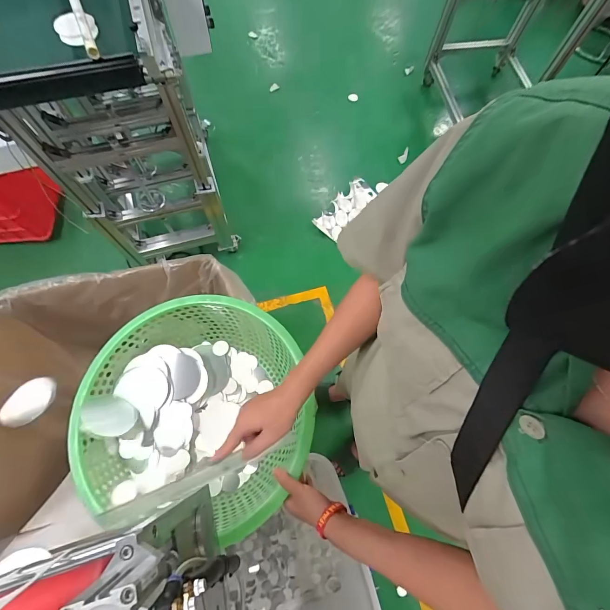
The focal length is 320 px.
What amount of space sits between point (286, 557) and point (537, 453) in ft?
4.078

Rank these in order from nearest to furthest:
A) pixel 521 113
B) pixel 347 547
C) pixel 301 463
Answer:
1. pixel 521 113
2. pixel 347 547
3. pixel 301 463

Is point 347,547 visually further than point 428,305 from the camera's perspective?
Yes

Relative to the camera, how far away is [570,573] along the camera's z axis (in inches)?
7.04

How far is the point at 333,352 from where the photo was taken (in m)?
0.459

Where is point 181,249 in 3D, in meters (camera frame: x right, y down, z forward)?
(-0.557, -0.250, 1.457)

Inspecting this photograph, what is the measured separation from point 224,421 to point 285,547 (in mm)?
783

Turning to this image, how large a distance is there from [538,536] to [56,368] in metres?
1.062

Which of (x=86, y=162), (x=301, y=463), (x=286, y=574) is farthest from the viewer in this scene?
(x=286, y=574)

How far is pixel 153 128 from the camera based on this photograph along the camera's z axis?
106.6 centimetres

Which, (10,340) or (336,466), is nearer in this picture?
(10,340)

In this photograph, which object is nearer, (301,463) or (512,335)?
(512,335)

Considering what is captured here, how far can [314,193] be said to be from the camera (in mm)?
1735

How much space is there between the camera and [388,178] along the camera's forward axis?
219.3 centimetres

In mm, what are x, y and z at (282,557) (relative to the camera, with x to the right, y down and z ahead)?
(-79, 885, 1135)

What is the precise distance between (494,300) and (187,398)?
0.614 metres

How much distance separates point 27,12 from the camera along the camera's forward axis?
0.735m

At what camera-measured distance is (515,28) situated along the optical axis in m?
1.824

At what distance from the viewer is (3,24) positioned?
74.0 cm

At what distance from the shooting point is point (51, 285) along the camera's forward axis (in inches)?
30.45

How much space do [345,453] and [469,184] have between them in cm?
124.3

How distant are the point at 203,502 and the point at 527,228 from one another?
49.3 centimetres

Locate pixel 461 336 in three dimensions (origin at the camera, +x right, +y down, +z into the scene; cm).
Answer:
(11.9, 2.4, 24.5)
